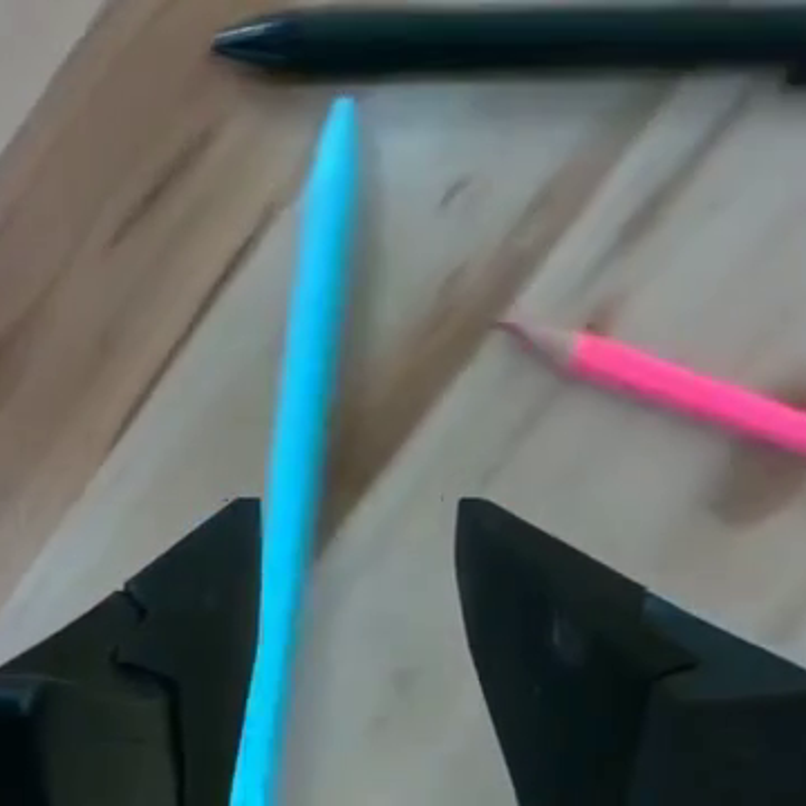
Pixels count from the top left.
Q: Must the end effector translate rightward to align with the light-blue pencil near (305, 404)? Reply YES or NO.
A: NO
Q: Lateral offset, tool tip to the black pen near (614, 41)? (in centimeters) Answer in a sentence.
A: The left-right offset of the black pen near (614, 41) with respect to the end effector is 4.4 cm to the right.
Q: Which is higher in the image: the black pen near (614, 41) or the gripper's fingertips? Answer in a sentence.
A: In the image, the black pen near (614, 41) appears higher than the gripper's fingertips.
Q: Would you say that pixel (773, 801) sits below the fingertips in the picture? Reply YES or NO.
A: YES.
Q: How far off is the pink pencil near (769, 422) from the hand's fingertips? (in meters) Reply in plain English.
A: Straight-line range from the fingertips to the pink pencil near (769, 422): 0.088 m.
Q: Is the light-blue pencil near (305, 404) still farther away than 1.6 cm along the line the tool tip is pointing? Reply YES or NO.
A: YES
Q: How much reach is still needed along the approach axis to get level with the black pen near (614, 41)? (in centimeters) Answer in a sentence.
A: Looking down the gripper's axis, the fingertips are behind the black pen near (614, 41) by 4.3 cm.
